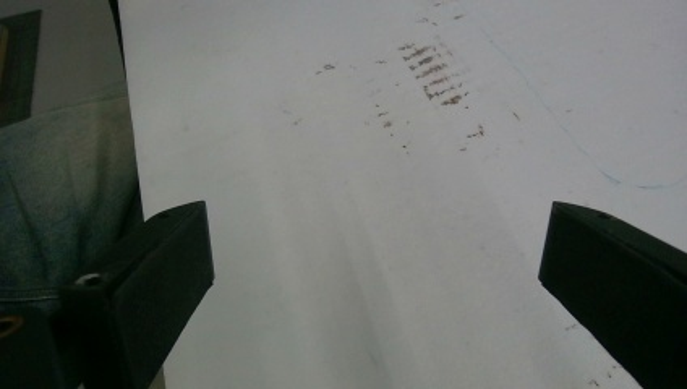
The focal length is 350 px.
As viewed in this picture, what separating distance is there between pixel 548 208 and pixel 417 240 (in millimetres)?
89

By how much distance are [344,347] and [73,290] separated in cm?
16.7

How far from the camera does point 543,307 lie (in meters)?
0.202

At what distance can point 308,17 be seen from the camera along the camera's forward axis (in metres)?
0.319

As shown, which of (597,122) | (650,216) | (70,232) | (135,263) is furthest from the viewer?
(70,232)

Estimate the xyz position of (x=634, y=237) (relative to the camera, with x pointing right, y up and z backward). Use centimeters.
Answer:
(6.0, -0.9, -7.2)

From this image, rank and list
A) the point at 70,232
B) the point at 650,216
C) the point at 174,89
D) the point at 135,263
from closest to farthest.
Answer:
1. the point at 135,263
2. the point at 650,216
3. the point at 174,89
4. the point at 70,232

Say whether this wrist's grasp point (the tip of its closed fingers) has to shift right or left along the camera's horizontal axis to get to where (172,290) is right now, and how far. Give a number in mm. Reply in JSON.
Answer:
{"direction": "left", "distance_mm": 44}

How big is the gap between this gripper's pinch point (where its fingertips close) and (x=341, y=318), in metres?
0.115

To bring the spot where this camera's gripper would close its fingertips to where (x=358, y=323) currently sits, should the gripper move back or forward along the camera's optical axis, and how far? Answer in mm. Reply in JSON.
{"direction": "forward", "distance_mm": 92}

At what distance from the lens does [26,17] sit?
4.237 feet

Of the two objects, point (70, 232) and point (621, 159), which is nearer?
point (621, 159)

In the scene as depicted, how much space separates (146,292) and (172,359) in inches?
6.65

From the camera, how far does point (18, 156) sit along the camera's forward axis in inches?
15.30

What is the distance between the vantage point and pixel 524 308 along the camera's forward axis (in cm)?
20.3

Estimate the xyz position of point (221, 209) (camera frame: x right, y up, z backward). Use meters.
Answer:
(-0.083, -0.011, -0.241)

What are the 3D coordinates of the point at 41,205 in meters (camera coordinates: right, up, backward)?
(-0.324, -0.012, -0.375)

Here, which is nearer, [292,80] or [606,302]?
[606,302]

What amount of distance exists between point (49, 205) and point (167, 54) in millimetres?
223

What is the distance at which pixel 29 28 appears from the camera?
1.264 m

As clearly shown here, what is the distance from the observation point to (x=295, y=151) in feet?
0.845

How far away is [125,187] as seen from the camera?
0.419 metres

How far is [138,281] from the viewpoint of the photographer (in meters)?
0.062

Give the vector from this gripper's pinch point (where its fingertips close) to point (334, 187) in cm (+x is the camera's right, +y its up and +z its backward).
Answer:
(-1.5, 1.1, -13.1)

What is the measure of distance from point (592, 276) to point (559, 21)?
0.305 m

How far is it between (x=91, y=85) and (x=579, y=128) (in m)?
1.359

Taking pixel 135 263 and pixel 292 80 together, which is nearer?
pixel 135 263
